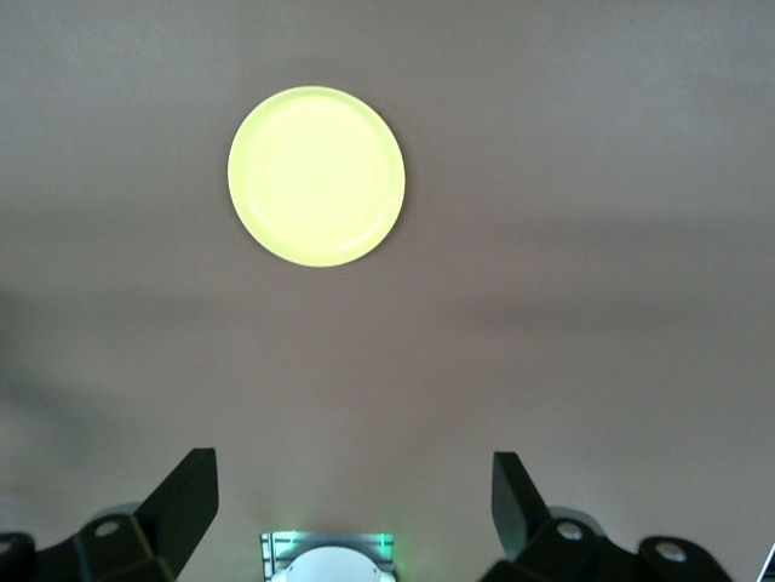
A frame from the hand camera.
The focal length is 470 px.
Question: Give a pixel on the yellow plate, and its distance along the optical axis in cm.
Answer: 319,177, 50 centimetres

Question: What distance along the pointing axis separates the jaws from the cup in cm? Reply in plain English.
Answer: I don't see the cup anywhere in the frame.

